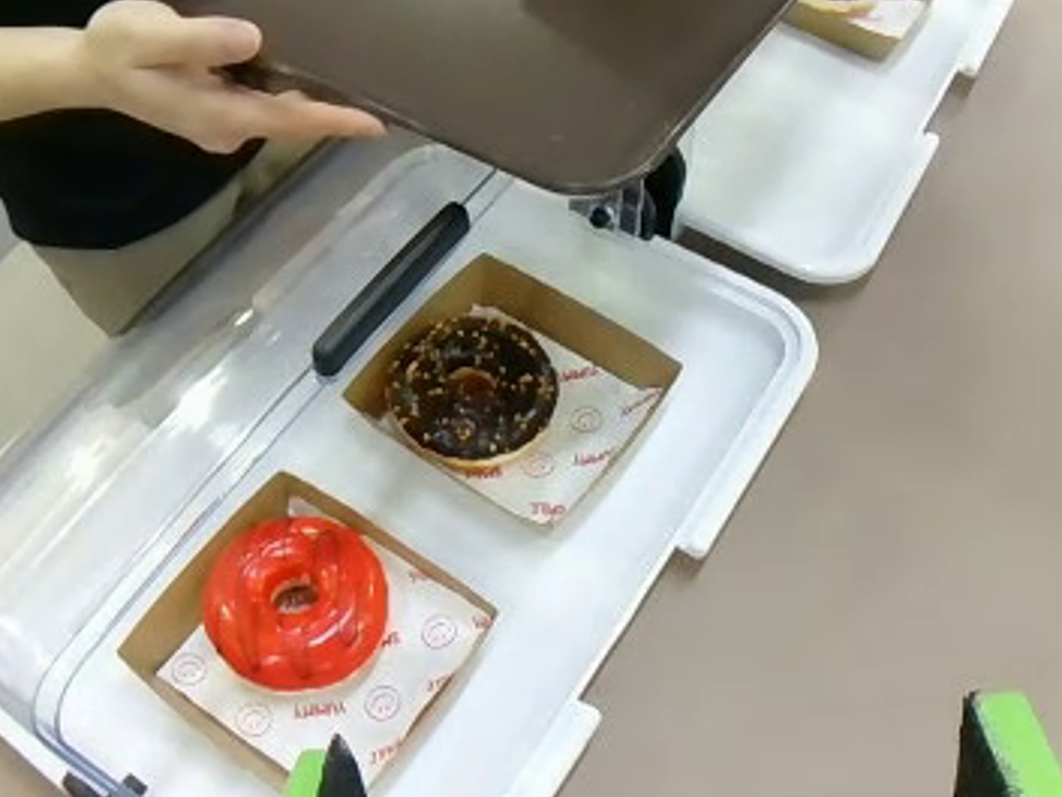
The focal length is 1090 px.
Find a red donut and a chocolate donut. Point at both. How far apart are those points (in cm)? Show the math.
Red donut: at (296, 590), depth ≈ 52.0 cm
Chocolate donut: at (476, 386), depth ≈ 59.6 cm
Offset in the image plane ≈ 13.2 cm
Depth offset = 59.6 − 52.0 = 7.6 cm
Distance = √(offset in the image plane² + depth offset²) = √(13.2² + 7.6²) = 15.2 cm
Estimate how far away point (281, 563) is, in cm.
51.9
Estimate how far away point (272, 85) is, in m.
0.510
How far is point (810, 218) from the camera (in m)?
0.705
